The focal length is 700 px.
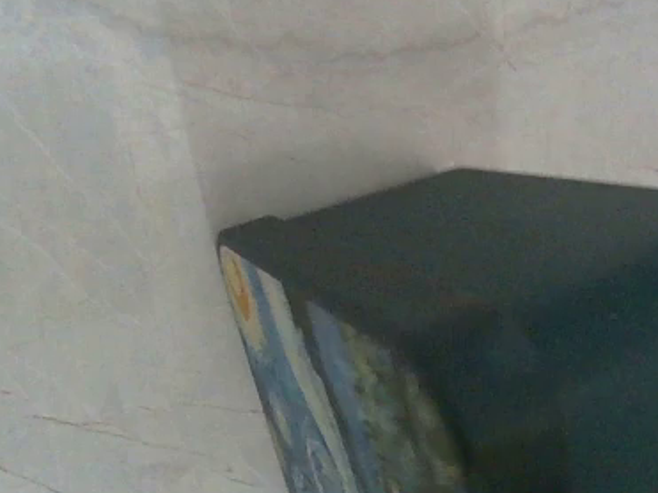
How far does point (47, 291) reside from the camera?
0.606 feet

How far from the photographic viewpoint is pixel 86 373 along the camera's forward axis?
191mm

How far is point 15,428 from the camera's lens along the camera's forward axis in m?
0.188

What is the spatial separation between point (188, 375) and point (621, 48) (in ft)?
0.585

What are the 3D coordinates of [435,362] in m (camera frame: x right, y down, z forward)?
(0.014, 0.015, 0.087)

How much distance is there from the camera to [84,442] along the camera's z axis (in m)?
0.194

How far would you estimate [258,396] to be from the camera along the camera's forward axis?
8.26 inches

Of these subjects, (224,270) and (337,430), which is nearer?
(337,430)

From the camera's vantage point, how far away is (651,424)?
94 mm

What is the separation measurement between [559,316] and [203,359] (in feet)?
0.429

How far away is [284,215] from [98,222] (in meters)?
0.050

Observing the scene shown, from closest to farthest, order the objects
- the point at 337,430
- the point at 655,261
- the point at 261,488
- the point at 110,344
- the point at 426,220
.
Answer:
the point at 655,261 < the point at 337,430 < the point at 426,220 < the point at 110,344 < the point at 261,488

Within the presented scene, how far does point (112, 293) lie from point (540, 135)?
0.467 ft

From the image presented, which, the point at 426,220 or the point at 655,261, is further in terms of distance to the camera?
the point at 426,220

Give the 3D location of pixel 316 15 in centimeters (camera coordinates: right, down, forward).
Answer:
(-0.3, -6.3, 19.7)

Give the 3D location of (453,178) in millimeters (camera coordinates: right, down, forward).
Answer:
(39, -21, 215)

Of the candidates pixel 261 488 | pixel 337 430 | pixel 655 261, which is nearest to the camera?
pixel 655 261

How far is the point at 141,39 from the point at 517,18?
0.114 meters

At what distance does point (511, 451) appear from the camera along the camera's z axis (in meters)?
0.085

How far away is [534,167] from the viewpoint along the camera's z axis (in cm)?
23.1

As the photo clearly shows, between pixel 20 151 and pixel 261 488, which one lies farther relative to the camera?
pixel 261 488

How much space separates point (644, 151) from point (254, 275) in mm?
161

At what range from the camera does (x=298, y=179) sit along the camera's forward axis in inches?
7.99
